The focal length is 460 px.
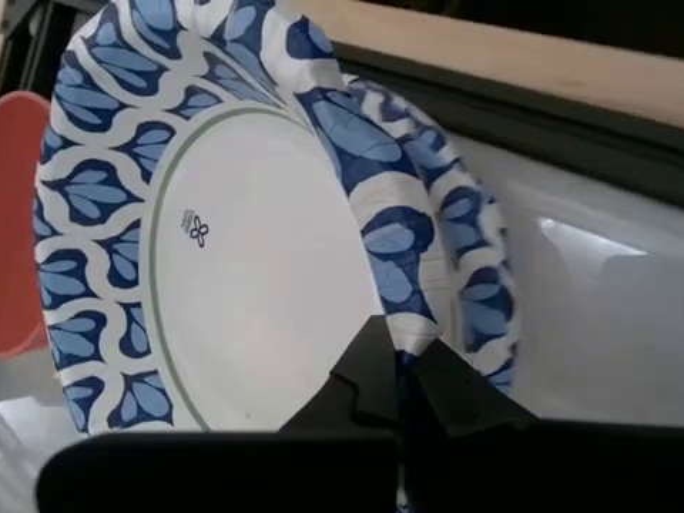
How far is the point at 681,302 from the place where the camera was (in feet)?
0.507

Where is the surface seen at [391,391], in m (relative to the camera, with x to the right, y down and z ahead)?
(0.007, 0.020, 0.069)

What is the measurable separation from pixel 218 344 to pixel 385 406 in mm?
139

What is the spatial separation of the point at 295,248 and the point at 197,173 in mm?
59

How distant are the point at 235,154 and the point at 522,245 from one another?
0.382 feet

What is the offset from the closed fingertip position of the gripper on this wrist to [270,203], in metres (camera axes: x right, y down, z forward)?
(-0.036, -0.039, 0.059)

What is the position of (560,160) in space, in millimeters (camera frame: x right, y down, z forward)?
(81, -36, 171)

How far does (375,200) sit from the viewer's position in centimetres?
9.1

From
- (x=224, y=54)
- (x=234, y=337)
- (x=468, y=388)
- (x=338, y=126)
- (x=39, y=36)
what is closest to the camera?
(x=468, y=388)

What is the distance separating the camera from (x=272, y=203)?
167mm

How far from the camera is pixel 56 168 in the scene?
0.597ft

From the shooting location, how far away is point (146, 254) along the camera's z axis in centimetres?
20.7

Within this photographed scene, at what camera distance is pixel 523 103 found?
17.3 centimetres

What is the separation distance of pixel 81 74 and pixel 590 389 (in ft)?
0.707

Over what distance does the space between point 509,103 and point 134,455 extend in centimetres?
17.9

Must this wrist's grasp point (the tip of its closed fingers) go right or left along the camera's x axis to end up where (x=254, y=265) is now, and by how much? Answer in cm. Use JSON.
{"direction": "left", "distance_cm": 4.4}

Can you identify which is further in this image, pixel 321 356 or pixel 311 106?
pixel 321 356

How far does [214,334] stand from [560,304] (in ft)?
0.452

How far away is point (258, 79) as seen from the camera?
0.134 metres

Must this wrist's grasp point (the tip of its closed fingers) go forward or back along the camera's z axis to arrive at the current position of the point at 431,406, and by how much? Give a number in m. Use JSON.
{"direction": "back", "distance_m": 0.042}

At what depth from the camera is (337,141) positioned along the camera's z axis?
0.096 m

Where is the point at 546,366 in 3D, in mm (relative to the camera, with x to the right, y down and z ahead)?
(78, 42, 176)

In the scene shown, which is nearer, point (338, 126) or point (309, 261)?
point (338, 126)

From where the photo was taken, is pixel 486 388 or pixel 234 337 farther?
pixel 234 337

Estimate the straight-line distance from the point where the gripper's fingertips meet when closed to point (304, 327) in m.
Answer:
0.059

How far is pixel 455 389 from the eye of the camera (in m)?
0.069

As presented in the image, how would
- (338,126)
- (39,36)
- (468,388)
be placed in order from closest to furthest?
(468,388) < (338,126) < (39,36)
